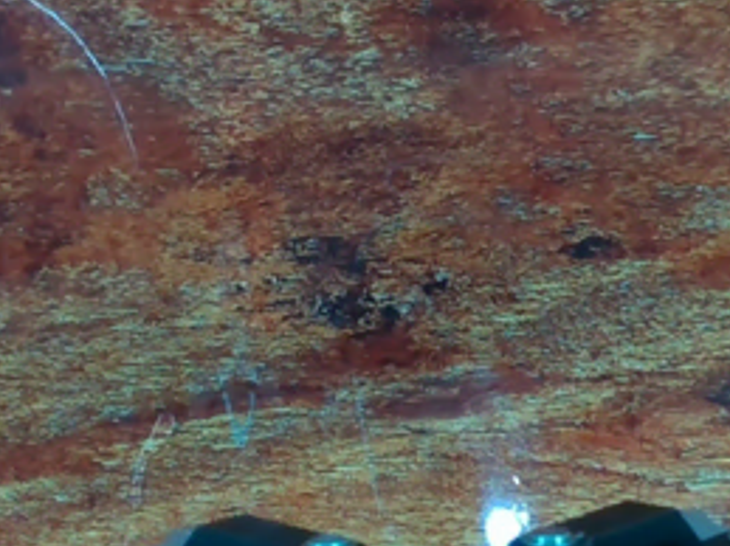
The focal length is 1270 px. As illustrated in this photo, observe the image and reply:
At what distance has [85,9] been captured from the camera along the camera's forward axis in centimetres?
44.5

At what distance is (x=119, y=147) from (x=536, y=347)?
0.162m

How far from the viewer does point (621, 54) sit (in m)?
0.437

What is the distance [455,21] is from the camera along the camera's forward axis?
1.442 ft

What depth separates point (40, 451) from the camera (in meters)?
0.457

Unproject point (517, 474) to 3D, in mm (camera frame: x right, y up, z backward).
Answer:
(54, -71, -450)

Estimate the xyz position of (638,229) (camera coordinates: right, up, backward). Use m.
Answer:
(0.096, 0.015, -0.442)

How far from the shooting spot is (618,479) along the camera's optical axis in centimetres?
44.9

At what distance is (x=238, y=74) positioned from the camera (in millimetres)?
444

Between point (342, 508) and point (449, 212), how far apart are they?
0.110 meters

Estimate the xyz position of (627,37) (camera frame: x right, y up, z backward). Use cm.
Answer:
(9.2, 8.2, -43.7)

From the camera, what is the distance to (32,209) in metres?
0.451

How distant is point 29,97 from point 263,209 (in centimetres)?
9.0

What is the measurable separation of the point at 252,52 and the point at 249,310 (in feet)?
0.297

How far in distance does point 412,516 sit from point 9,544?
14.0 cm

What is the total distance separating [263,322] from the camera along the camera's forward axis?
1.477ft

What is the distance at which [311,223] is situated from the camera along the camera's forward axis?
0.447m

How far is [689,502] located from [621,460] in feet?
0.091
